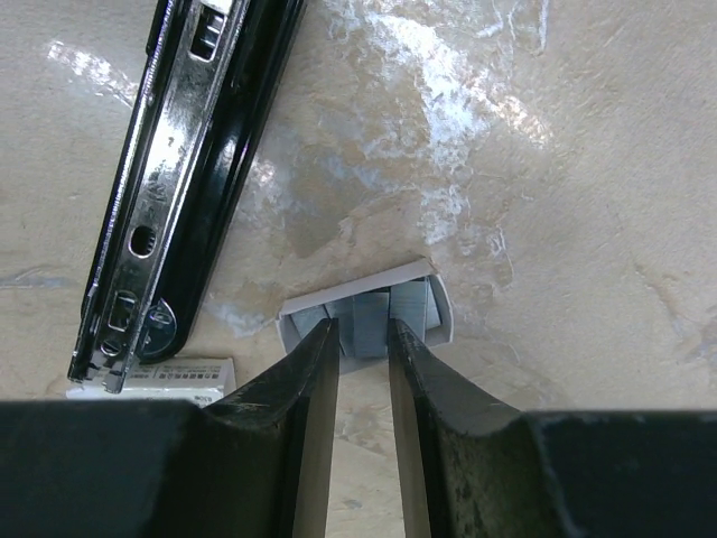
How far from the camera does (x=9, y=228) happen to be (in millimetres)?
142

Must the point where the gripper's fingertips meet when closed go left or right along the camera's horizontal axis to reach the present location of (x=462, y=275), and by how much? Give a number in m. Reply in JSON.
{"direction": "right", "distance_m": 0.036}

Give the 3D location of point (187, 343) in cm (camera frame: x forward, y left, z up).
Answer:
(16.6, 6.8, -2.6)

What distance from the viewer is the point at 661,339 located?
181mm

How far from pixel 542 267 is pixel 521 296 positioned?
0.044 ft

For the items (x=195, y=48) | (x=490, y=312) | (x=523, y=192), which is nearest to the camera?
(x=195, y=48)

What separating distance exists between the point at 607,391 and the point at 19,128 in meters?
0.238

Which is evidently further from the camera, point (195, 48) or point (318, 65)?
point (318, 65)

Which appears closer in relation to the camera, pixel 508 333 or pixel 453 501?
pixel 453 501

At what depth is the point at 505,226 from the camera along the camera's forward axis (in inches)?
6.06

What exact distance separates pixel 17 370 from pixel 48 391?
14 mm

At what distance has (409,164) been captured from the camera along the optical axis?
5.58 inches

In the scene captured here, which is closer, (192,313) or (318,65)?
(318,65)

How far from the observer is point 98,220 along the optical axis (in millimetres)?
142

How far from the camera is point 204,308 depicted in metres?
0.160

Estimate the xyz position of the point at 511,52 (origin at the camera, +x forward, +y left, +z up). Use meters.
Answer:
(0.129, -0.043, 0.066)

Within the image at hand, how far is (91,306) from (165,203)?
4.0 centimetres

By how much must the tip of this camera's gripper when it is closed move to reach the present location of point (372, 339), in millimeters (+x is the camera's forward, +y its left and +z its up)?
(13, -3, -5)

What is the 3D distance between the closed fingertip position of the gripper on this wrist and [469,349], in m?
0.052

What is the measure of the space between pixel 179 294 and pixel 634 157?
0.158 meters

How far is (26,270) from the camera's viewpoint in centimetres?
14.9

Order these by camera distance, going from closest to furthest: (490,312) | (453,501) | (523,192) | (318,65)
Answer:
(453,501)
(318,65)
(523,192)
(490,312)

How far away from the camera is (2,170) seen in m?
0.134

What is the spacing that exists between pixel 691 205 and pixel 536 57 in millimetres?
81

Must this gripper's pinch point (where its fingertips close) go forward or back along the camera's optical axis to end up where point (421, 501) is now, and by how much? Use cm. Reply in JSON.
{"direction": "back", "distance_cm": 7.6}

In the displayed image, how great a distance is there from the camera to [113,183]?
128 millimetres

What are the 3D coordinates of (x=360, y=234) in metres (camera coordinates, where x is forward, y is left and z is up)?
(0.151, 0.002, 0.014)
